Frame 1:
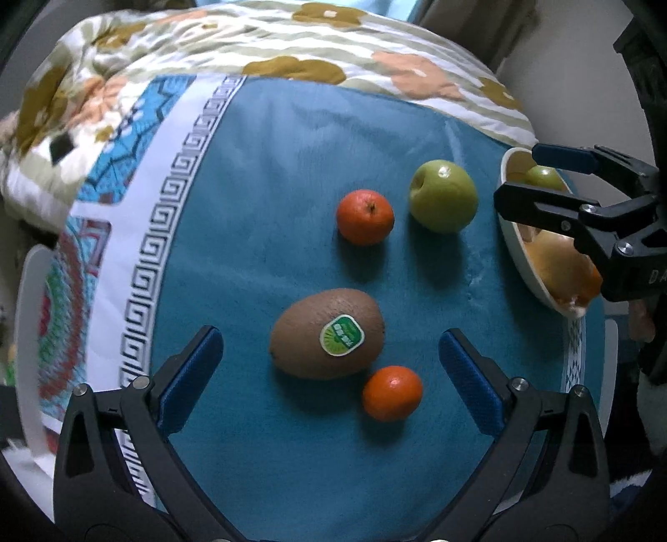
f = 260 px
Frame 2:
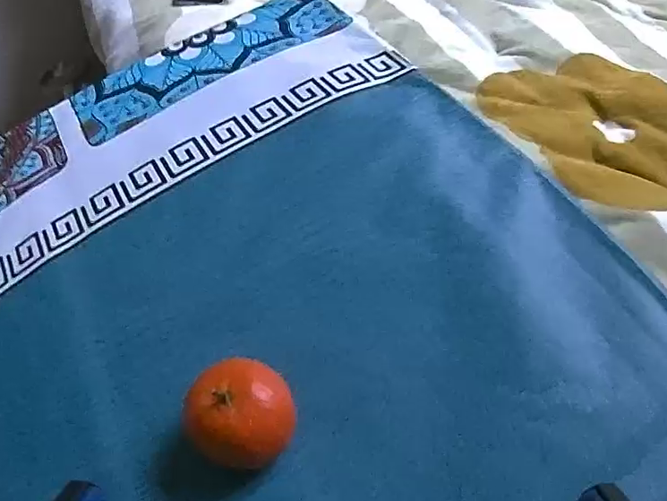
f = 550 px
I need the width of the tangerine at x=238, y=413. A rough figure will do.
4 cm
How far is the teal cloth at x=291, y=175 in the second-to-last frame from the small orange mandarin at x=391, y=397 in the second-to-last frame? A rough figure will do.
16 cm
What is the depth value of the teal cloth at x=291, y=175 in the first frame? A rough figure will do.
19 cm
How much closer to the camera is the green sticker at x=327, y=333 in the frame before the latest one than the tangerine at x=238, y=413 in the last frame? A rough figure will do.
5 cm
